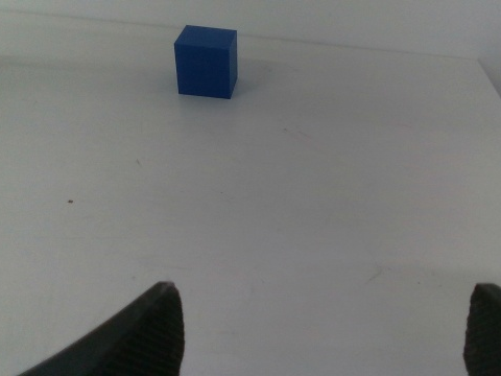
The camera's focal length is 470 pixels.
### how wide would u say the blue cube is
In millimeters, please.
roughly 60 mm

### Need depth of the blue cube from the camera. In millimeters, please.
roughly 447 mm

